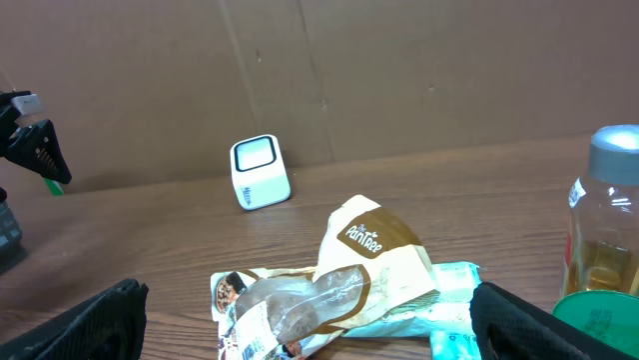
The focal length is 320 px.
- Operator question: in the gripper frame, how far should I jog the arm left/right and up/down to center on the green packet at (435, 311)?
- right by 3.8 in, then down by 5.4 in
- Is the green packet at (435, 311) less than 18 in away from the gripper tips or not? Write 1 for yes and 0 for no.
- 1
